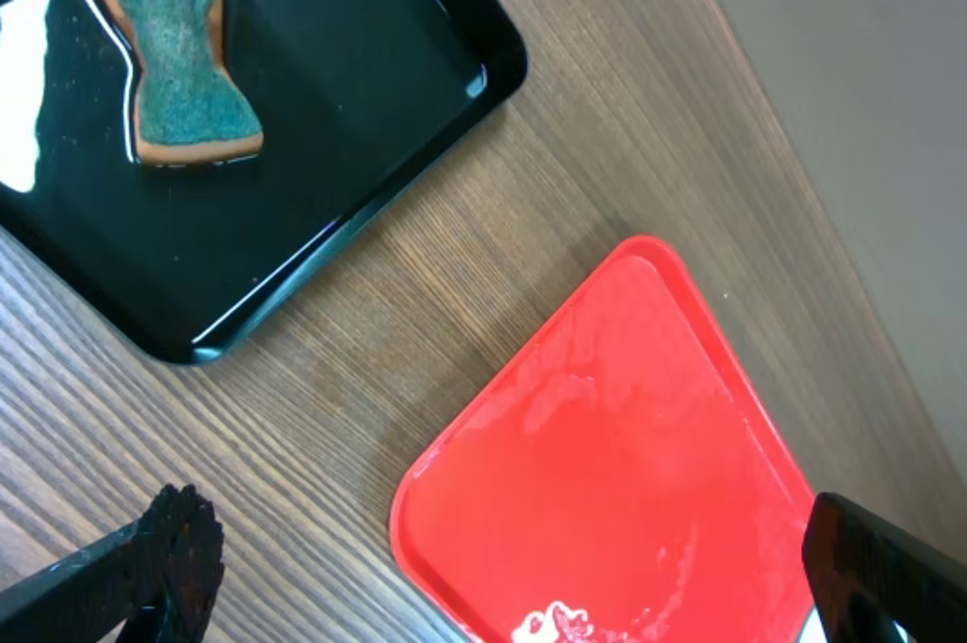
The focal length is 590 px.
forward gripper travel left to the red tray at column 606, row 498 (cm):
26.2
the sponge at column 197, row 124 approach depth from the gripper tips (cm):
20.8
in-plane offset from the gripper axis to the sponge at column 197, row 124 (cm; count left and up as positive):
[+14.4, +3.4]
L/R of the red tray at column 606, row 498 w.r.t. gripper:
right
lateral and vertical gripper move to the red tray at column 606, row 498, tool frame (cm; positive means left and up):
[-7.0, -24.0]
